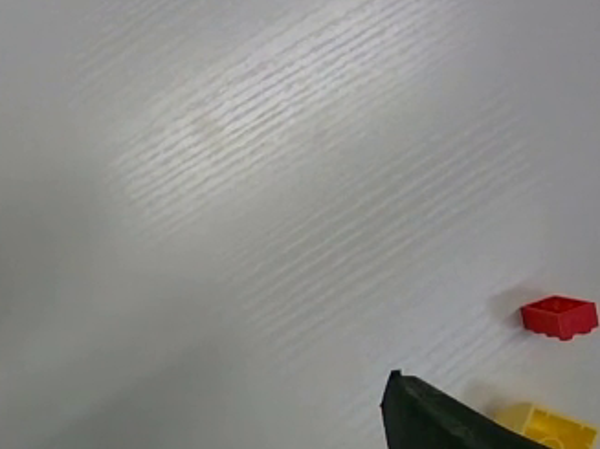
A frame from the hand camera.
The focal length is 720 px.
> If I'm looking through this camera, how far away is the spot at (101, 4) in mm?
245
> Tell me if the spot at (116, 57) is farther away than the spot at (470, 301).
No
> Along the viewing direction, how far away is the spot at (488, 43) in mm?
285
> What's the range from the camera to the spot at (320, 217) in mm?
268
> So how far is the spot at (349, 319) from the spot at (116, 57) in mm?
126
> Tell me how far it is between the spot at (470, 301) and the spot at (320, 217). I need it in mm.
69
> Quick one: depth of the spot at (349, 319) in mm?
272
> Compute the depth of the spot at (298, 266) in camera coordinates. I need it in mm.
266
